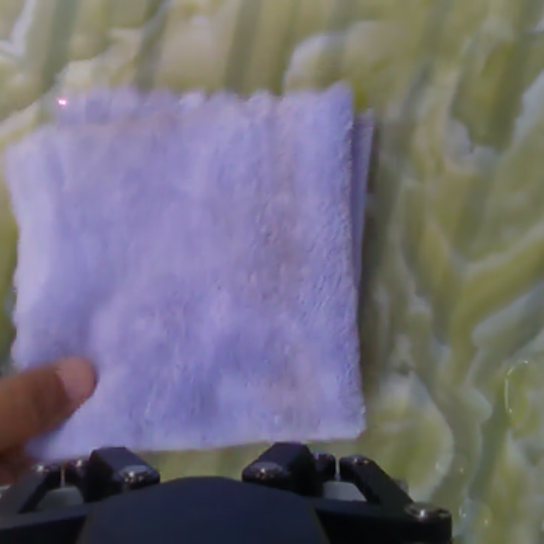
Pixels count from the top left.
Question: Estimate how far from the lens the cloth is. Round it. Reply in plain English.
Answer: Maybe 30 cm.

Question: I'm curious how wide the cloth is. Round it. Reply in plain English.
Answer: 15 cm

